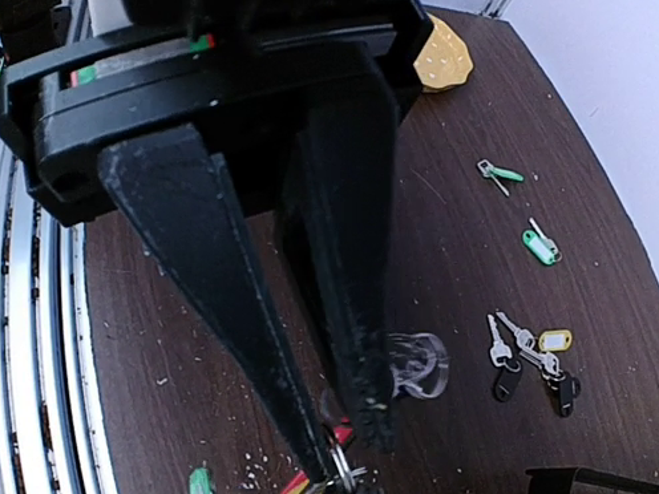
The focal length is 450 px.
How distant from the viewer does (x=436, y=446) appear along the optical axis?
35.1cm

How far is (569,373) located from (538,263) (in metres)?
0.131

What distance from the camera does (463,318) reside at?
416 mm

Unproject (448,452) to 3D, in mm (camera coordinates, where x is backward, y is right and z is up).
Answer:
(-351, 101, -176)

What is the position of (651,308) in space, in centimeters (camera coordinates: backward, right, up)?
(-50.6, 44.1, -8.2)

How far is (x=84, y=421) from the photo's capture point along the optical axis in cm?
28.9

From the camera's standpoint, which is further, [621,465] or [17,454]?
[621,465]

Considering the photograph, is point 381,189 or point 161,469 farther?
point 161,469

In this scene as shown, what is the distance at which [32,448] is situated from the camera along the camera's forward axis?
0.871 feet

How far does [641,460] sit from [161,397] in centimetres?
51.3

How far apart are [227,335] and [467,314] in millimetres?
375

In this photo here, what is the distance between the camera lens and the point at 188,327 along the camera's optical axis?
0.344 metres

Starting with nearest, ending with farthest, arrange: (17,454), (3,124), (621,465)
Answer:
(3,124) < (17,454) < (621,465)

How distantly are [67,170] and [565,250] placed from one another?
21.36 inches

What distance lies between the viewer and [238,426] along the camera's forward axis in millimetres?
320

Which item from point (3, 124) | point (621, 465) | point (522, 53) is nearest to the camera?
point (3, 124)

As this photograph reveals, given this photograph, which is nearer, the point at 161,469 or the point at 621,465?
the point at 161,469

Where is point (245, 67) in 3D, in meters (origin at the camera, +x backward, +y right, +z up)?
(-0.081, -0.016, 0.034)

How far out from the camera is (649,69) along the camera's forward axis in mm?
508

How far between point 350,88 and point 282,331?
4.8 centimetres

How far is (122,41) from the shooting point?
0.257 feet

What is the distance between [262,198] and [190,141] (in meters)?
0.036

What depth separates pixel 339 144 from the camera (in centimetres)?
8.3
